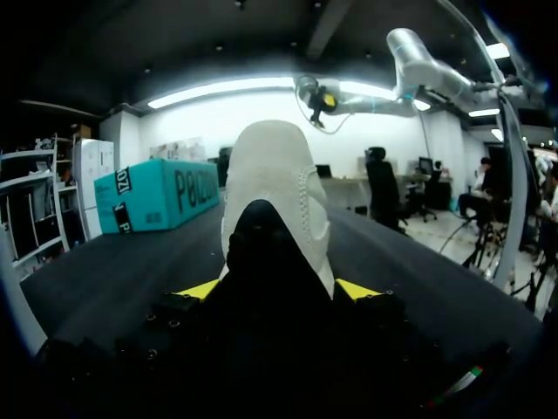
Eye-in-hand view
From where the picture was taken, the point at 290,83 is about 8.4 ft away.
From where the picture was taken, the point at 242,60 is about 7.3 ft away.
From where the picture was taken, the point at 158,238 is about 1.0 ft away.
